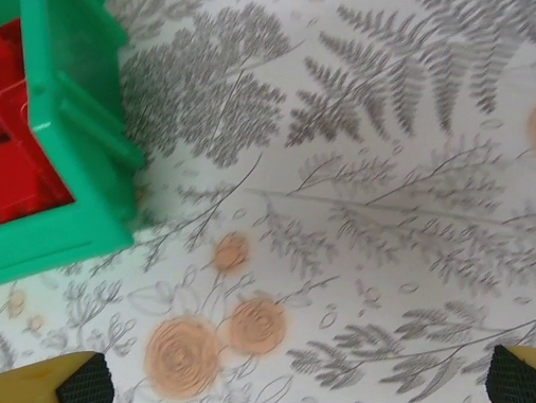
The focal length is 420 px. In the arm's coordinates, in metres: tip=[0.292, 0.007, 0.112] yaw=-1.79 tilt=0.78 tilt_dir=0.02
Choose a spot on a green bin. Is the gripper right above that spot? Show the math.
Green bin: at (70, 116)
Going straight down, the gripper lands at: (348, 357)
Error right in the image ≈ -0.101 m
Error up in the image ≈ 0.096 m
Image right, in the arm's axes = (cos(yaw), sin(yaw)) = (cos(-1.79), sin(-1.79)) = (-0.217, -0.976)
Image up, in the arm's axes = (-sin(yaw), cos(yaw)) = (0.976, -0.217)
Move = error right × image right + error up × image up = -0.101 × (-0.217, -0.976) + 0.096 × (0.976, -0.217) = (0.116, 0.078) m
Goal = tip + move = (0.292, 0.007) + (0.116, 0.078) = (0.408, 0.085) m
Distance to move = √(0.116² + 0.078²) = 0.140 m
Lined up (within 0.02 m)? 0.140 ≥ 0.02, so no
